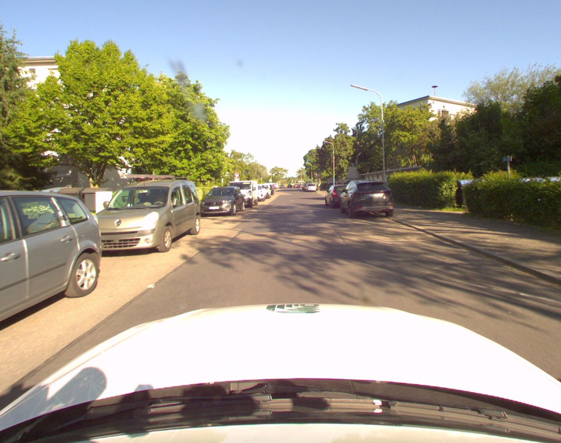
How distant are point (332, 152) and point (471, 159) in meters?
35.2

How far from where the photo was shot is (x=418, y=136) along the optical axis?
45.4 meters

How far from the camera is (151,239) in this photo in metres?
7.49

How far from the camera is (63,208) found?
483 centimetres

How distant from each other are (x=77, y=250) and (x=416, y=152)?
181 feet

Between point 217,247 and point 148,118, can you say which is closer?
point 217,247

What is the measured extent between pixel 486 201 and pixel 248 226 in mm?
8862

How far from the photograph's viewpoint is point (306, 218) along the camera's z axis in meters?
14.7

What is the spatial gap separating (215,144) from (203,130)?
2.01m

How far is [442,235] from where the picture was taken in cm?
915

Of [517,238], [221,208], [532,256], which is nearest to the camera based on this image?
[532,256]

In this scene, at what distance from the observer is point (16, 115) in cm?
1843

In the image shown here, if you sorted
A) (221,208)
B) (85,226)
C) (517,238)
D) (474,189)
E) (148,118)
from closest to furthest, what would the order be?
(85,226) → (517,238) → (474,189) → (221,208) → (148,118)

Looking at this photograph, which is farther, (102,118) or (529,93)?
(529,93)

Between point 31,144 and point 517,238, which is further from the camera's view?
point 31,144

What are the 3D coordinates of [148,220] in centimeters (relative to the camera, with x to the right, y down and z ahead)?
(-306, -5, 770)

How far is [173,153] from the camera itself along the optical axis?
27.7 metres

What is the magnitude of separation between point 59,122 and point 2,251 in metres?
16.8

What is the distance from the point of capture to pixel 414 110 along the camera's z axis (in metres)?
49.0

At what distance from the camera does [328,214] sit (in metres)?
16.2

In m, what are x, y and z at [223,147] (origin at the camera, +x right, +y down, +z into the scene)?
(-4.97, -6.47, 28.12)

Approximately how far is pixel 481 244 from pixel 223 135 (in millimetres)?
24909

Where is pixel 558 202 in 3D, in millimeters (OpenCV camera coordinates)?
(7304, -498, 8335)
